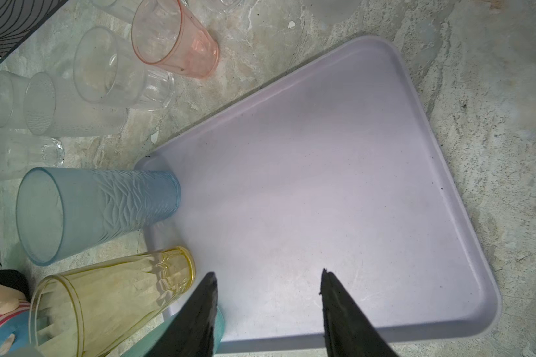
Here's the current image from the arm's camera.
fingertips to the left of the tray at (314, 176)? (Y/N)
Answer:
Y
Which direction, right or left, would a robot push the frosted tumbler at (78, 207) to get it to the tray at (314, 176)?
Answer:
right
